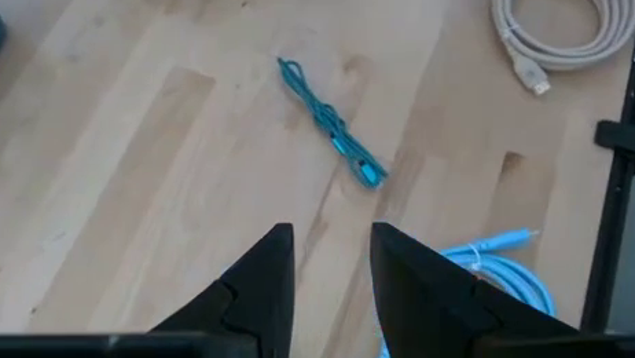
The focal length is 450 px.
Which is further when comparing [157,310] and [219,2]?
[219,2]

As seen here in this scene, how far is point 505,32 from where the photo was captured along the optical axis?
17.38 inches

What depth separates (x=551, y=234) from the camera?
40.1 cm

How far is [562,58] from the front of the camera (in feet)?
1.42

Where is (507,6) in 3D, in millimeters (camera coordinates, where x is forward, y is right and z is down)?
(446, 188, -172)

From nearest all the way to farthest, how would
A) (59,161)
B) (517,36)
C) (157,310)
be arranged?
(157,310) → (59,161) → (517,36)

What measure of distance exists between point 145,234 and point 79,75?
0.598 ft

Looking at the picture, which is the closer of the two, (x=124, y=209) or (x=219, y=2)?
(x=124, y=209)

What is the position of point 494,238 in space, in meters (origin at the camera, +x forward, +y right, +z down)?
(0.382, 0.146, 0.049)

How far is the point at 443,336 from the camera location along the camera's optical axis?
69mm

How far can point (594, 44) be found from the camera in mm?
447

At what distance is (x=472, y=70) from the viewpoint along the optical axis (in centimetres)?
44.7

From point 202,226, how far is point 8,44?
0.29 meters

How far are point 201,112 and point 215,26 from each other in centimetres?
9.8

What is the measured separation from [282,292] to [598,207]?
16.55 inches

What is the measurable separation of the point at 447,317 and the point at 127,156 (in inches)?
15.50

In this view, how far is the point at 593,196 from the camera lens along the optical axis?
414 millimetres

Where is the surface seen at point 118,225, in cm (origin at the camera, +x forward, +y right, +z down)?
(38.6, -17.7, 4.1)

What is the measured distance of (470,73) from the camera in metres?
0.45

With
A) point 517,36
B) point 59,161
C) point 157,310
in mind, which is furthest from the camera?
point 517,36

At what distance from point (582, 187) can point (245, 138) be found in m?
0.31

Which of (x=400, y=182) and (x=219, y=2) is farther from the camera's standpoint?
(x=219, y=2)

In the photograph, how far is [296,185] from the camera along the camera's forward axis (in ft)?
1.32
